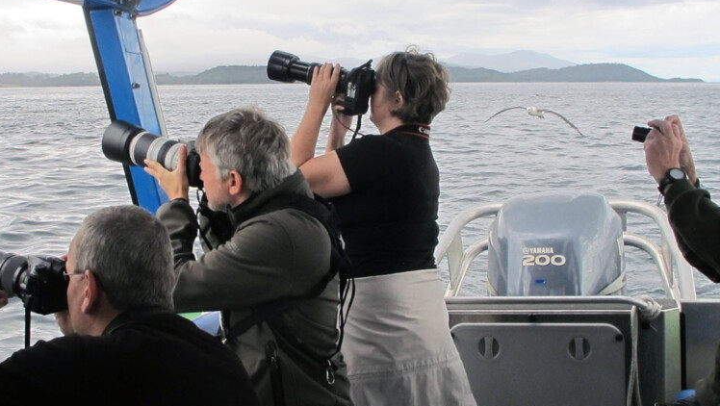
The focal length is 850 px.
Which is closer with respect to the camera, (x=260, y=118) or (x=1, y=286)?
(x=1, y=286)

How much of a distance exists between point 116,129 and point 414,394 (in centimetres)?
106

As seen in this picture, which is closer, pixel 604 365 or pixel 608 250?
pixel 604 365

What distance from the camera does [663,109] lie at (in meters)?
27.1

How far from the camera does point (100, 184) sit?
6.47m

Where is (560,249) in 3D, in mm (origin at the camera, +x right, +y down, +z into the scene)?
(738, 172, 3120)

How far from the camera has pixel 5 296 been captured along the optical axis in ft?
5.22

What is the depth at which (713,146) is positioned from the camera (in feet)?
48.4

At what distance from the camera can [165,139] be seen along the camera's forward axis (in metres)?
2.14

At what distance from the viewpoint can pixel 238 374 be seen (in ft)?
4.58

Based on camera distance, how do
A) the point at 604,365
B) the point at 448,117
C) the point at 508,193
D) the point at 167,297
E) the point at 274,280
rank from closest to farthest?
the point at 167,297 < the point at 274,280 < the point at 604,365 < the point at 508,193 < the point at 448,117

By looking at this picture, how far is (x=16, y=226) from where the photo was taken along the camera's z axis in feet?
17.0

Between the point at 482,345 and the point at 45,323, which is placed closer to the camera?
the point at 482,345

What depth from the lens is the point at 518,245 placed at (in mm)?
3189

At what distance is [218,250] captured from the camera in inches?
70.6

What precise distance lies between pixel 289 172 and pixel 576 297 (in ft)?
3.80

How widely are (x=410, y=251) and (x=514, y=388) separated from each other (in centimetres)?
72

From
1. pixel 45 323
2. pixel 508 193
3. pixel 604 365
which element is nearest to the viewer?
pixel 604 365

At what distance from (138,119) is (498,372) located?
1450mm

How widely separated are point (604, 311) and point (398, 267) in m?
0.76

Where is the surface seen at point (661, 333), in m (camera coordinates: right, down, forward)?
(0.90, 0.39, 2.54)

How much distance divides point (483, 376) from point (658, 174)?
110 centimetres

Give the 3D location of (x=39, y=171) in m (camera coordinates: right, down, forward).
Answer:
(-2.26, -0.22, 6.10)
